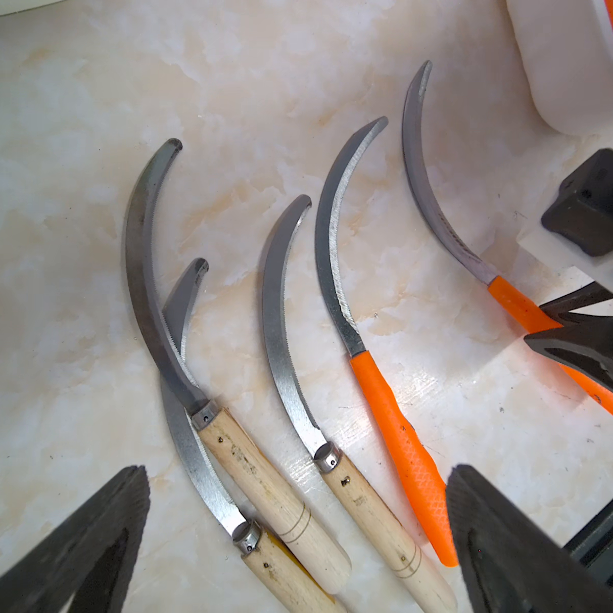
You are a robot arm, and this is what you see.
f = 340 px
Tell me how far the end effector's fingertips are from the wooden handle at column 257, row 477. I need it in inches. Approx. 4.7 in.
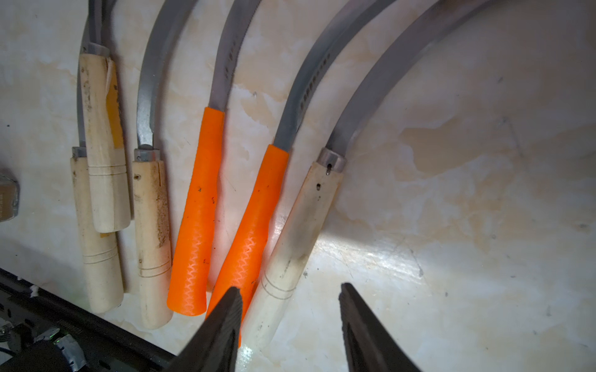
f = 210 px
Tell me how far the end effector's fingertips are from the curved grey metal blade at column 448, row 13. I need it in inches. Approx. 6.2 in.
